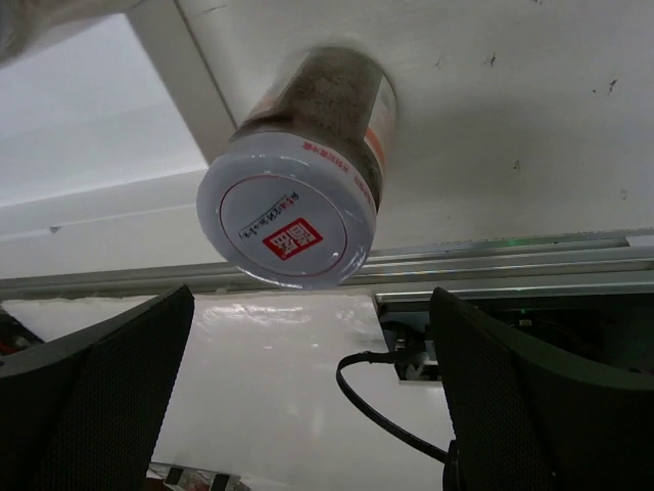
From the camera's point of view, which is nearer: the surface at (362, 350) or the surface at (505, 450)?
surface at (505, 450)
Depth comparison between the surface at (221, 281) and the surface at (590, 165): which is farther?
surface at (221, 281)
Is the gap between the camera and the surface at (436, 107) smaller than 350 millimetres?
yes
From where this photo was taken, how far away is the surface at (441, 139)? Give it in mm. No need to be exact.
199
